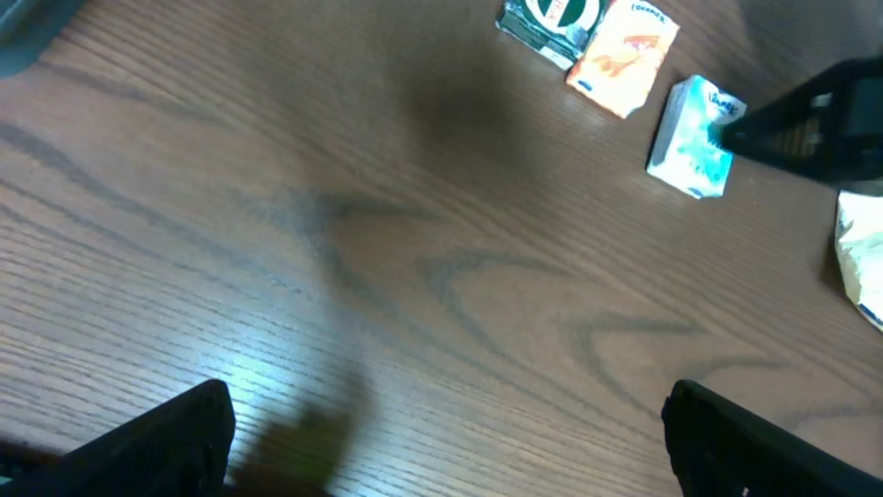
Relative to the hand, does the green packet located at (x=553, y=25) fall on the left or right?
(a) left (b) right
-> b
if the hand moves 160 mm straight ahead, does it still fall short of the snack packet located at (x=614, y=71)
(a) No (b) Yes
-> b
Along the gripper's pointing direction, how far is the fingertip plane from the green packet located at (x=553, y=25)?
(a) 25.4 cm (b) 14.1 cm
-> a
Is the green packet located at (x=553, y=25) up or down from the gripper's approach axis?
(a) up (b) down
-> a
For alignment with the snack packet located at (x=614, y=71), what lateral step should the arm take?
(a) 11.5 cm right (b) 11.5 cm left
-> a
